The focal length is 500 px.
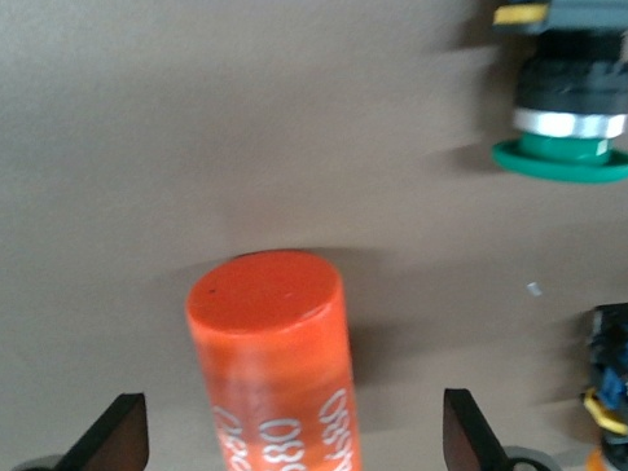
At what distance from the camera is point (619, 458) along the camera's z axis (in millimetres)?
187

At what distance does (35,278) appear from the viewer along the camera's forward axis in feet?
0.556

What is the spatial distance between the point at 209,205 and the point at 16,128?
60 millimetres

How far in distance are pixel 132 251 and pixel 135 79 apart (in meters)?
0.056

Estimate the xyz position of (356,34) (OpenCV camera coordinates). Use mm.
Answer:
(12, -57, 139)

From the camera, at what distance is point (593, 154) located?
12.8 centimetres

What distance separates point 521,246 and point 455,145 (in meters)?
0.045

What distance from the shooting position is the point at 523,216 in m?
0.165

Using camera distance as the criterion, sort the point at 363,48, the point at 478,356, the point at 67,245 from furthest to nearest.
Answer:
1. the point at 478,356
2. the point at 67,245
3. the point at 363,48

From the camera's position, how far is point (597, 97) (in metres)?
0.121

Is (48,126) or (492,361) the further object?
(492,361)

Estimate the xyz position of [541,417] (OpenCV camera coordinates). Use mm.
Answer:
(94, 75, 205)

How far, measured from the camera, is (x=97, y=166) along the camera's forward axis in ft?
0.503

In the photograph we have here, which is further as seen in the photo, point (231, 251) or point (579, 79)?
point (231, 251)

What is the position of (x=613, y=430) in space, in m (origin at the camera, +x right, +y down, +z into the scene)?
(0.107, 0.070, 0.178)

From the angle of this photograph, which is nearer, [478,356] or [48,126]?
[48,126]

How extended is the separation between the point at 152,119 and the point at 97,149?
0.019 metres

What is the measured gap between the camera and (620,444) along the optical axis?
185mm

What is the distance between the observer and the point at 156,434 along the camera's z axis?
20.1 cm

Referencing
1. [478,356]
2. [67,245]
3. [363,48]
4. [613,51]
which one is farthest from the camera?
[478,356]

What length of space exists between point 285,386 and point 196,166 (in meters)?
0.070

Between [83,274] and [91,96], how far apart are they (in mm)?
60

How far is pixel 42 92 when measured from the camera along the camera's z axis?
14.3 centimetres
